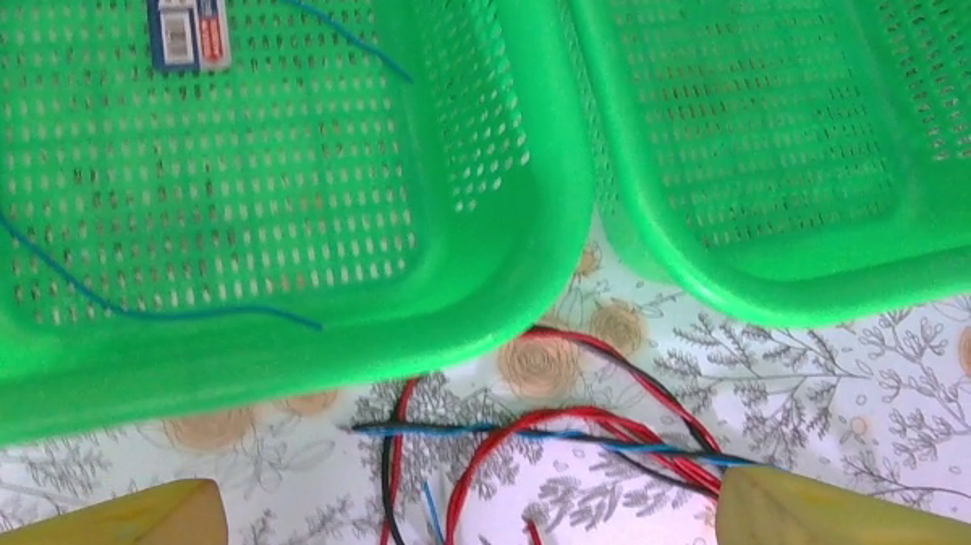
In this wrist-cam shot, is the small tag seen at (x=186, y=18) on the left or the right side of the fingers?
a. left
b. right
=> a
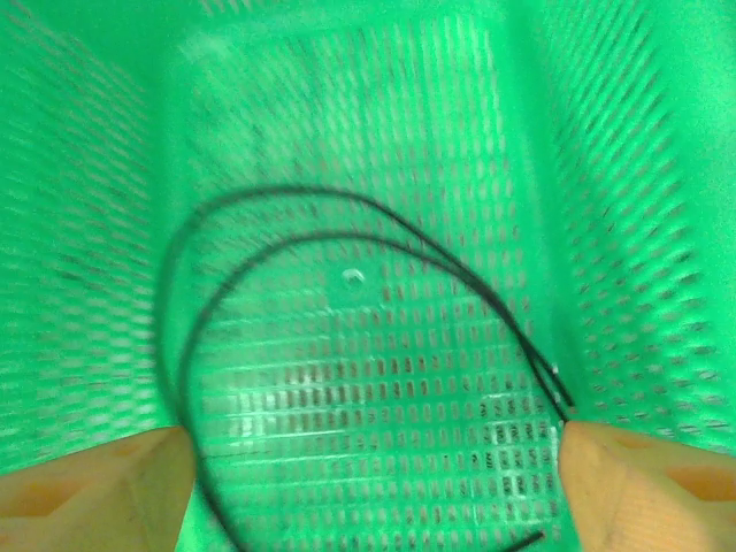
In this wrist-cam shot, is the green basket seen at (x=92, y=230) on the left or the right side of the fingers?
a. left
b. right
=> a
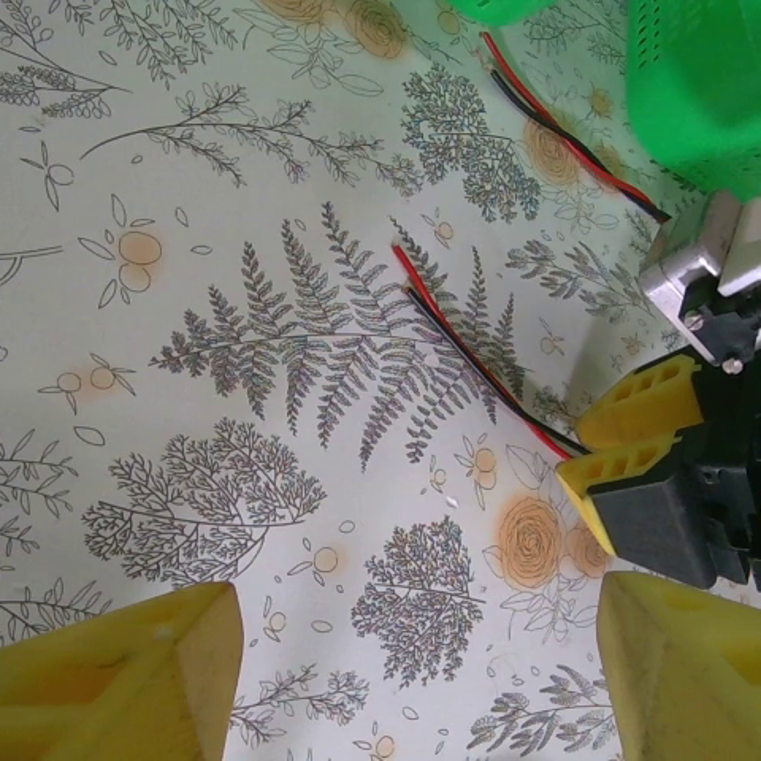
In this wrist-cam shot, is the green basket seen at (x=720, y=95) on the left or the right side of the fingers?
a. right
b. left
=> a
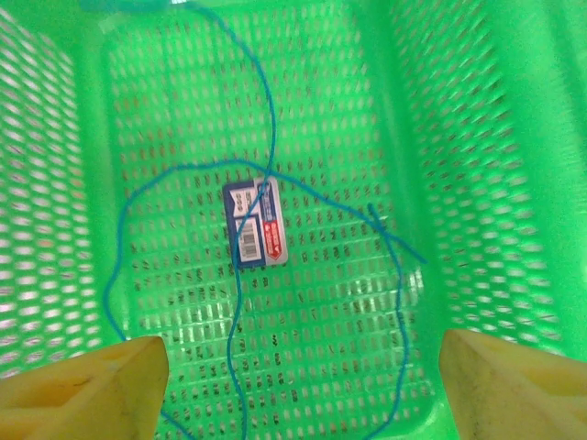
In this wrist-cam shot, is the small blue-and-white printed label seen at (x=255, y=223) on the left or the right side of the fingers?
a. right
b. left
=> b
